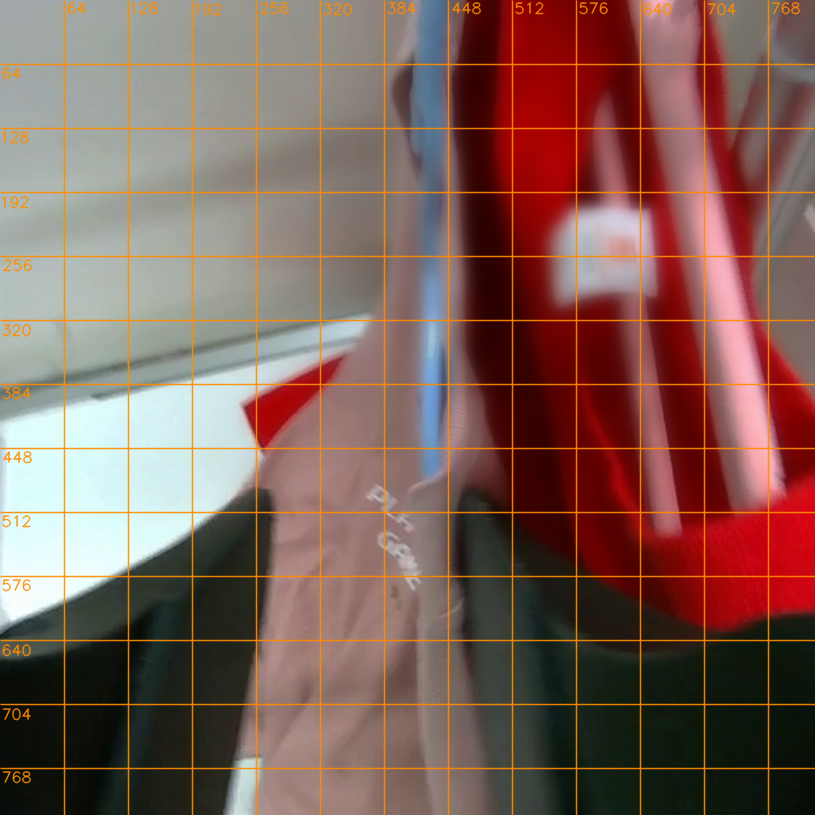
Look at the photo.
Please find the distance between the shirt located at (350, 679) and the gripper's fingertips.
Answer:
33.1 cm
